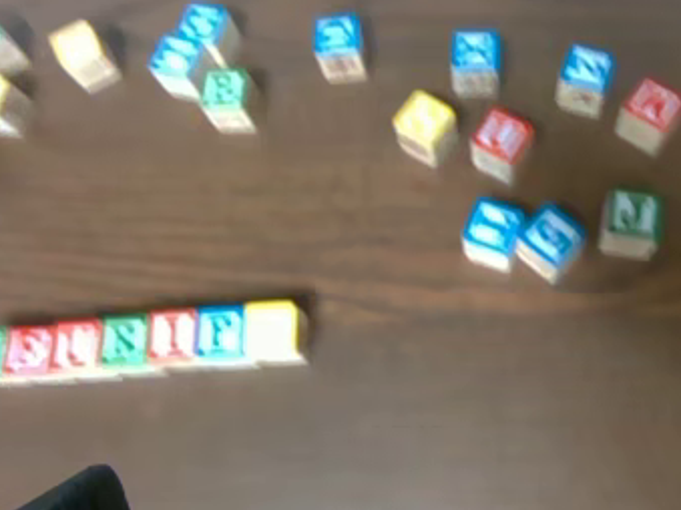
From the look of it, the blue cube at (495,221) is 16 inches from the camera.
